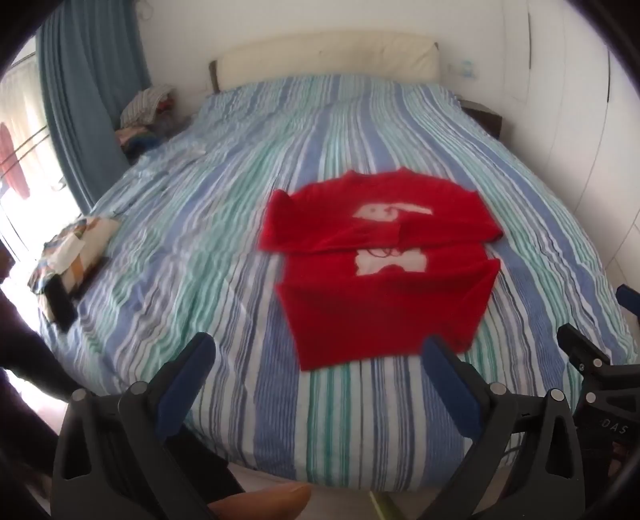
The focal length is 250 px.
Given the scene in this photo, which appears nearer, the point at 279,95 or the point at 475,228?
the point at 475,228

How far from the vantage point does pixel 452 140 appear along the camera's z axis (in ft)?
2.26

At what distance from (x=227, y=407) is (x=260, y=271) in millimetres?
221

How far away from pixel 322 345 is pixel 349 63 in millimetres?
1689

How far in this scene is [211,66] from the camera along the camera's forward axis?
133.8 cm

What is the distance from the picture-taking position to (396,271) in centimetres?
35.7

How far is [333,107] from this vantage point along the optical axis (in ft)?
3.62

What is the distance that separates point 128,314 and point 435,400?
1.658ft

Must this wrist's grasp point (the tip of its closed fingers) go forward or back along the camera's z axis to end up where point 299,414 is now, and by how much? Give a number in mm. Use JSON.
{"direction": "forward", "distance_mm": 113}

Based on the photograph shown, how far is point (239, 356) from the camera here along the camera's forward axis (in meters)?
0.30

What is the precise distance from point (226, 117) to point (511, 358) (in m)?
1.66

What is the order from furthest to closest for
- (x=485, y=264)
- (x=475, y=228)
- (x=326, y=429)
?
1. (x=475, y=228)
2. (x=485, y=264)
3. (x=326, y=429)

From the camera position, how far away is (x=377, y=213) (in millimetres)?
459

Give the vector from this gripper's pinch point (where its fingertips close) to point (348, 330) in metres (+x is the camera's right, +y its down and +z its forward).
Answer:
(0.042, 0.050, 0.176)

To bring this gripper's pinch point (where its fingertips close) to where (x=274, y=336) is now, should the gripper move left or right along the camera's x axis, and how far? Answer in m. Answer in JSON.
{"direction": "left", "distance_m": 0.056}

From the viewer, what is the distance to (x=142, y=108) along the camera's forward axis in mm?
1310

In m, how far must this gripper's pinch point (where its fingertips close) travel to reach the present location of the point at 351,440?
0.18

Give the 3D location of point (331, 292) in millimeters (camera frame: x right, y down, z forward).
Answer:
(21, 40, 349)

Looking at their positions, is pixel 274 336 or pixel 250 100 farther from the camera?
pixel 250 100

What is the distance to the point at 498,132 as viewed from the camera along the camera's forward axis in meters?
1.17

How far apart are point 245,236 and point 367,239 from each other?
0.23m

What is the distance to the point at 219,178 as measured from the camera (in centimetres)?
65.5

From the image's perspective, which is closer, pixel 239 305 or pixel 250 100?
pixel 239 305

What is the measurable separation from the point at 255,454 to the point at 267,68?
75.63 inches

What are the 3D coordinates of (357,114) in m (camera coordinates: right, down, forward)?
(0.197, -0.720, 1.012)

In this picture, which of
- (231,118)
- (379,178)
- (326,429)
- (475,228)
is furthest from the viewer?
(231,118)

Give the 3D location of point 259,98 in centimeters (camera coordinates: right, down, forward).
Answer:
(-36.1, -104.4, 126.2)
